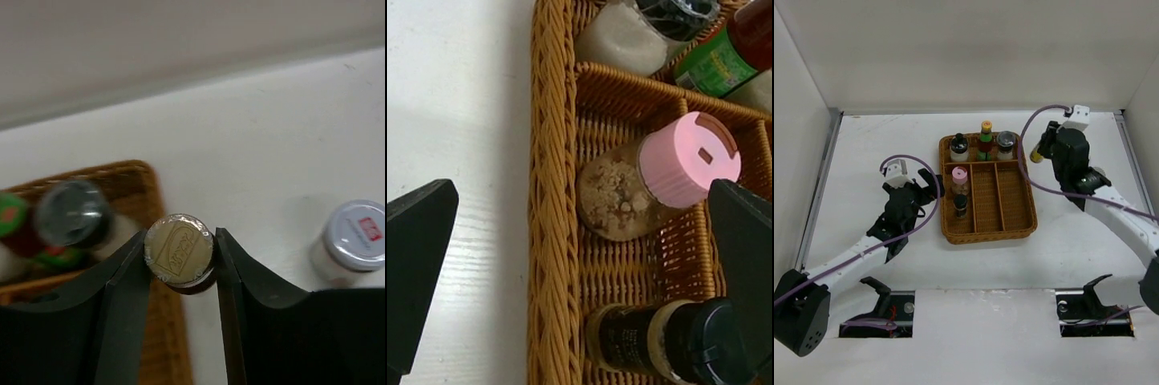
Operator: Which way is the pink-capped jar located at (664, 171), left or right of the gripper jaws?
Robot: right
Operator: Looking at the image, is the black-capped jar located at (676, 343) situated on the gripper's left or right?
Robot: right
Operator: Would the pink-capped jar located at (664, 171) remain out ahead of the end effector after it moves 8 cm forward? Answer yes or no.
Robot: no
